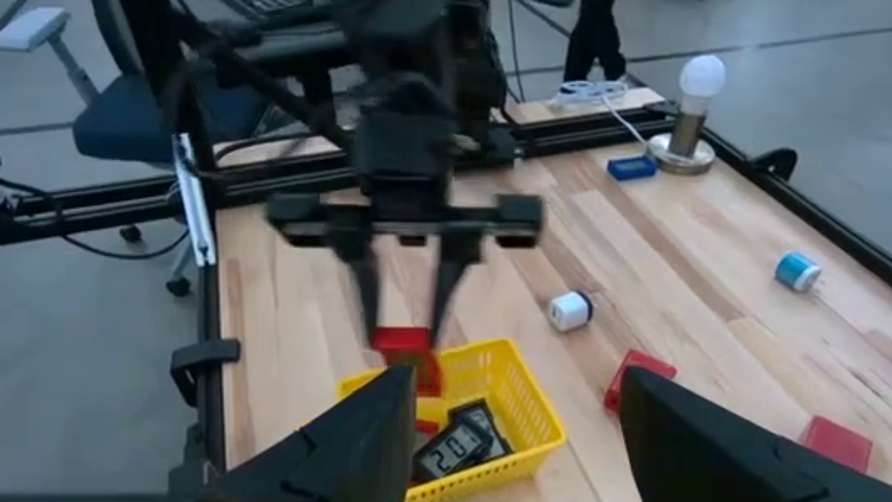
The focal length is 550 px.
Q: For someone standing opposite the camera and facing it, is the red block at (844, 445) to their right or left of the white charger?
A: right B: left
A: B
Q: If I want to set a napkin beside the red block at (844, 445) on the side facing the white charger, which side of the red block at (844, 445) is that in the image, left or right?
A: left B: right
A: A
